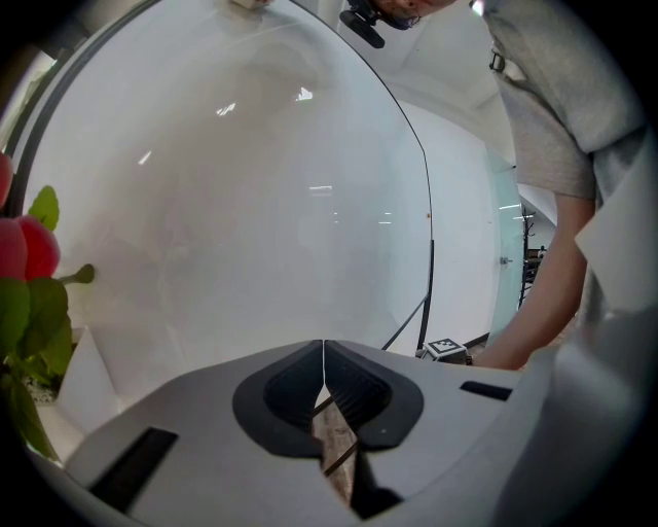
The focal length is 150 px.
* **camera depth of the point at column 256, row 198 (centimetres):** 13.1
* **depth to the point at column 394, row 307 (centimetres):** 41.0
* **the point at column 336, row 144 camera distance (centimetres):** 20.3
